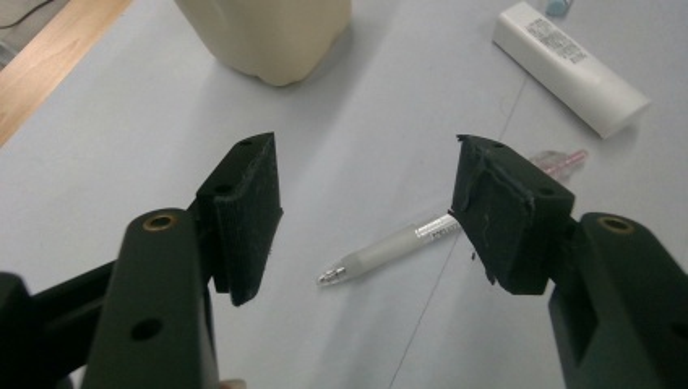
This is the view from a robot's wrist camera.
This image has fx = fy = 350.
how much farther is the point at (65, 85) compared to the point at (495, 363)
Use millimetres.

103 millimetres

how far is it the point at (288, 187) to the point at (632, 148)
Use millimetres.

183 millimetres

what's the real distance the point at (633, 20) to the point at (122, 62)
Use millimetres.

340 millimetres

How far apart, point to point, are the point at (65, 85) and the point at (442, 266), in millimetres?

292 millimetres

